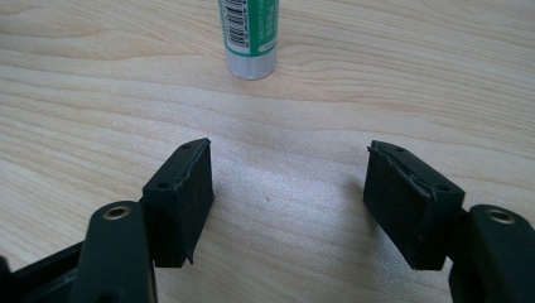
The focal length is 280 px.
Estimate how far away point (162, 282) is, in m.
0.092
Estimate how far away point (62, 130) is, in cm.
12.1
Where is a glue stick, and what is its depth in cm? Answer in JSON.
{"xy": [250, 38], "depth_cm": 11.6}
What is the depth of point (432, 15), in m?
0.164
